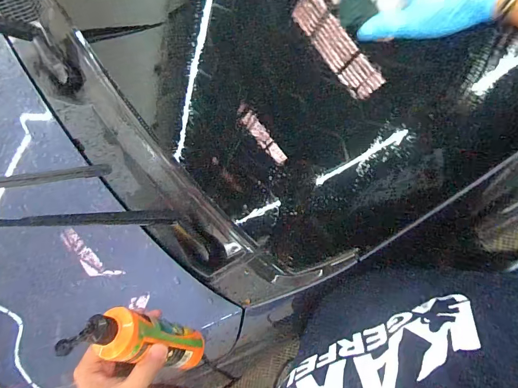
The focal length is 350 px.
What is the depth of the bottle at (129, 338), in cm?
39.1
